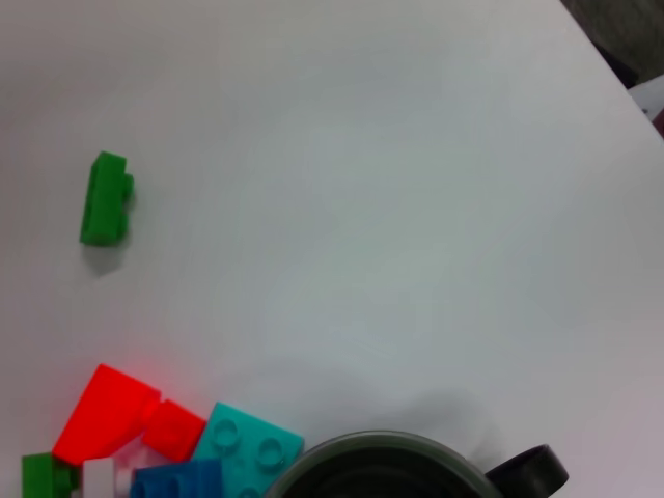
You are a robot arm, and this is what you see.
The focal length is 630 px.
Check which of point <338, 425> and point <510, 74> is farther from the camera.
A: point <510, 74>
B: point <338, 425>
A
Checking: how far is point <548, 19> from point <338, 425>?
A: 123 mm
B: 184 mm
B
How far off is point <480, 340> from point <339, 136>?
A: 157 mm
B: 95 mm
B
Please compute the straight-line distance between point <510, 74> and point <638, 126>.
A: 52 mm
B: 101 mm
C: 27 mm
A
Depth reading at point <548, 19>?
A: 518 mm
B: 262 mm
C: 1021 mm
B
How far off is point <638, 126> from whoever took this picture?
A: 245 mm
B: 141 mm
A
